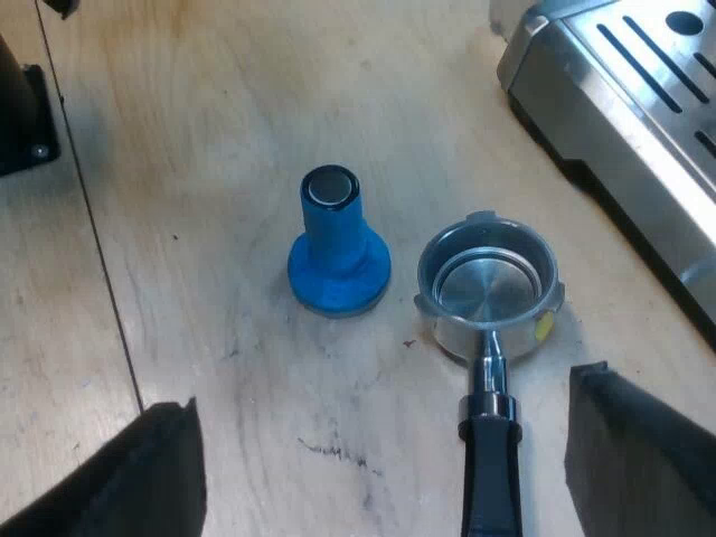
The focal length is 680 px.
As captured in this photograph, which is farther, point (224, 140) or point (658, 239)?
point (224, 140)

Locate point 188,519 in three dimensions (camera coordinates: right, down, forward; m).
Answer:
(-0.028, 0.037, 0.107)

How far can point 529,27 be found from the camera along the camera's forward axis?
355mm

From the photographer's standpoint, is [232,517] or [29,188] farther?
[29,188]

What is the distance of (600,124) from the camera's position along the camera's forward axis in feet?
1.063

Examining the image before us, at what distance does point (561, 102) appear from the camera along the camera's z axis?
344 mm

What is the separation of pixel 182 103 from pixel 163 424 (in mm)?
341

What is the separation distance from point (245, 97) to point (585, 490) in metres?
0.348

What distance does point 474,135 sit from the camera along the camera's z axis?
1.269ft

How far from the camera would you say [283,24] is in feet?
1.444

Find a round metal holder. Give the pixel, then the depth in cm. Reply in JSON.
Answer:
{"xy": [489, 285], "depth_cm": 31.2}

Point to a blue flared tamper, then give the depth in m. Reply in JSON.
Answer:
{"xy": [336, 252], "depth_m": 0.301}

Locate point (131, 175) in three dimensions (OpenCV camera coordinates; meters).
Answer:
(-0.130, -0.058, 0.379)

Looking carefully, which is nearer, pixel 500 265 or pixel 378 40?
pixel 500 265

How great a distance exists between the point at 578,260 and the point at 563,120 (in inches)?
2.80

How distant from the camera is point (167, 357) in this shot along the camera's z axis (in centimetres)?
32.2

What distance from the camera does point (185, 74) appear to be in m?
0.419

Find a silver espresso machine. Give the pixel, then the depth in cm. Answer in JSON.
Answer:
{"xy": [627, 101], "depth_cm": 32.1}

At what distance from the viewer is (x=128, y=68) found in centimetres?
42.3

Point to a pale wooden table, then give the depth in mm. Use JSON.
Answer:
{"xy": [224, 134], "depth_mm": 393}

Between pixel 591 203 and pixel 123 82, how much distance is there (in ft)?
0.926
